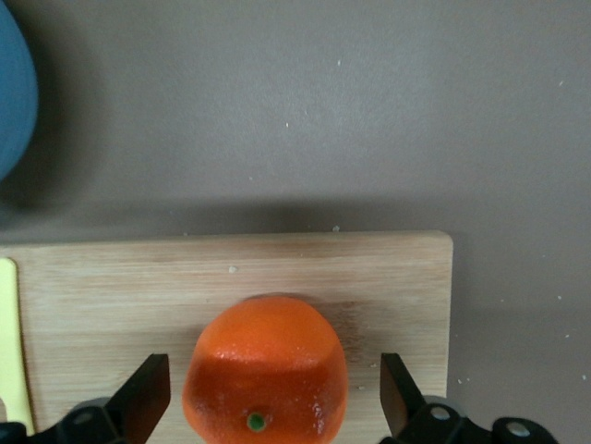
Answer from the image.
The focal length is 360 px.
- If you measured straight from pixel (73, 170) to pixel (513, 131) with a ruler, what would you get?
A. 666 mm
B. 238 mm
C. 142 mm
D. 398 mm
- B
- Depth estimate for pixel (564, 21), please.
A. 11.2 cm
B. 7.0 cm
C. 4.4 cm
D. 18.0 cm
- D
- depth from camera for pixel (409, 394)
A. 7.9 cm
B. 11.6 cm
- B
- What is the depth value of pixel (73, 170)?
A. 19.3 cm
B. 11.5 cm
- A
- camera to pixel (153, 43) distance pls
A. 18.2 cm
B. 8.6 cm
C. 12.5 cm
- A
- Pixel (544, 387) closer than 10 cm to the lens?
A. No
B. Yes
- A
